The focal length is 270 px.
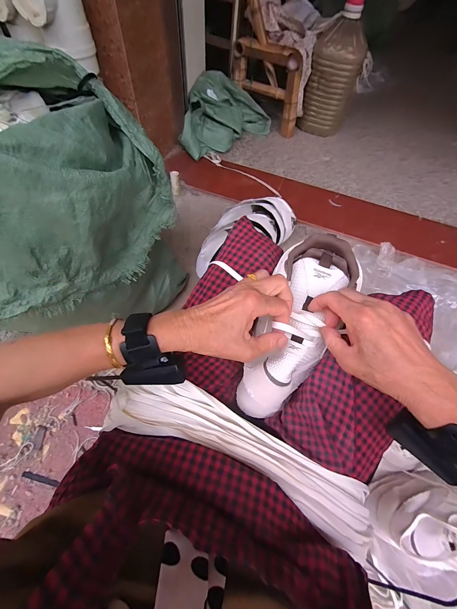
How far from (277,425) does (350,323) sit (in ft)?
0.578

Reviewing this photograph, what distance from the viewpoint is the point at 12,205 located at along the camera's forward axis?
42.1cm

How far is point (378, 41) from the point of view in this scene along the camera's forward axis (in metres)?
1.527

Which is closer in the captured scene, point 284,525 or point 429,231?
point 284,525

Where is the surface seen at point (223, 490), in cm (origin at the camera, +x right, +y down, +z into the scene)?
(-0.5, 17.9, 26.4)

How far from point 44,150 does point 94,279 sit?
0.240 metres

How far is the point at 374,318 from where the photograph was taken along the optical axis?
263 millimetres

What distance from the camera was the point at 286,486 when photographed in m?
0.298

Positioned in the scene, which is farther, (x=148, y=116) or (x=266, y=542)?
(x=148, y=116)

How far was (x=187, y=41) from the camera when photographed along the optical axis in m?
1.024

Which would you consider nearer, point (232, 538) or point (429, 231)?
point (232, 538)

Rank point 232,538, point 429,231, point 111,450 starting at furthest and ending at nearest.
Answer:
point 429,231, point 111,450, point 232,538

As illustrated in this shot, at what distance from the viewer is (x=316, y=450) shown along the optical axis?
1.098 feet

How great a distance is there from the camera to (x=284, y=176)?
107.6 centimetres

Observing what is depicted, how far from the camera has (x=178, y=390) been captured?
0.367 metres

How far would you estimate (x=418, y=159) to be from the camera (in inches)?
45.82

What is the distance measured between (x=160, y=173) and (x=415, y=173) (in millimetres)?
1101

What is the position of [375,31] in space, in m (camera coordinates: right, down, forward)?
(0.813, -1.510, 1.514)

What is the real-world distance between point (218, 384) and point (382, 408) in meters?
0.207

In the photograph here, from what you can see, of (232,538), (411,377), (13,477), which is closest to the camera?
(232,538)

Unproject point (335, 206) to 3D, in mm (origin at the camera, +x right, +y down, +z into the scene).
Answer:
(389, -354, 994)

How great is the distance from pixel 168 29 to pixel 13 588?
47.93 inches

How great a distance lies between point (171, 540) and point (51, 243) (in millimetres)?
489
